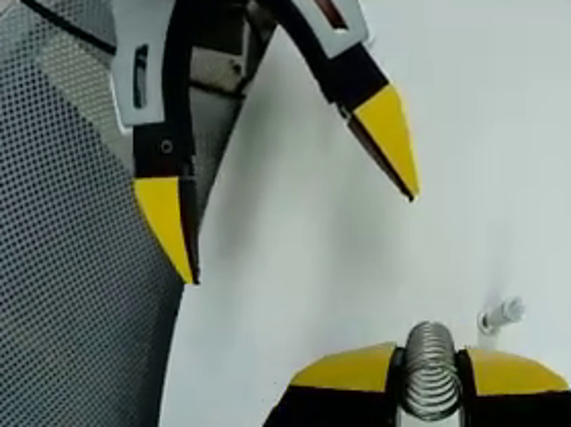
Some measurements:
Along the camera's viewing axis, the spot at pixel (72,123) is 0.23 m out.
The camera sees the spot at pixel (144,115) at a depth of 0.18 m.
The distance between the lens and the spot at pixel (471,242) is 0.25 m.
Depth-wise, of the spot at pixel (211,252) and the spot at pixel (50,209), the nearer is the spot at pixel (50,209).
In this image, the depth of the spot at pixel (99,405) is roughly 0.25 m.
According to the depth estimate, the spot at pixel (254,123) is 0.31 m from the camera.
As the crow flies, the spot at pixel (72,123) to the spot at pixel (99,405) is 0.18 m.
